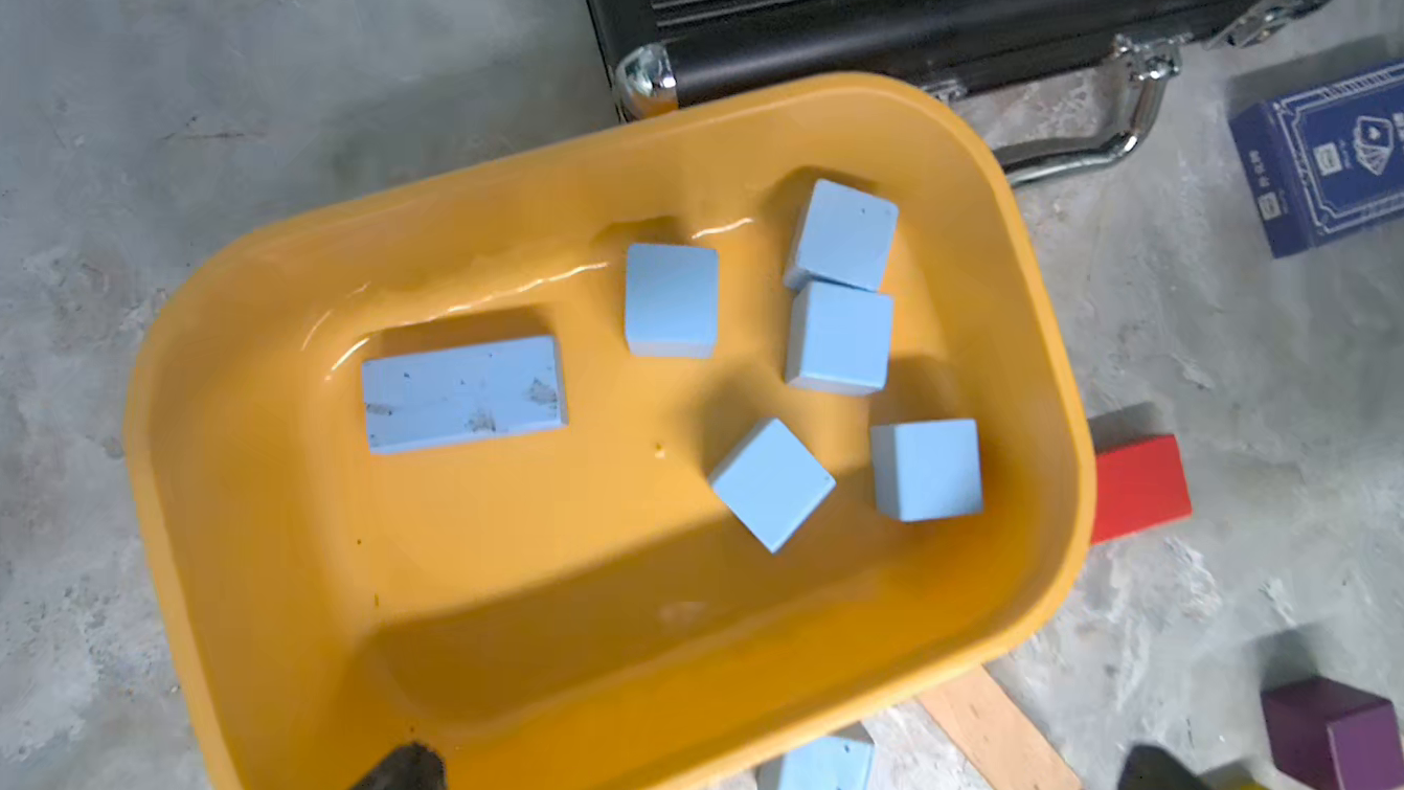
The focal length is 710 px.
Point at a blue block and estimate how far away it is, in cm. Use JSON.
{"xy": [478, 391], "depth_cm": 23.0}
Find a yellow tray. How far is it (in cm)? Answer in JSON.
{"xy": [520, 601], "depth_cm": 24.1}
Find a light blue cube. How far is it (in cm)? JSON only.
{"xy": [925, 456], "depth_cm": 23.7}
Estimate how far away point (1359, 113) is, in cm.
29.1
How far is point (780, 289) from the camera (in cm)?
26.3
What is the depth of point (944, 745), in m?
0.26
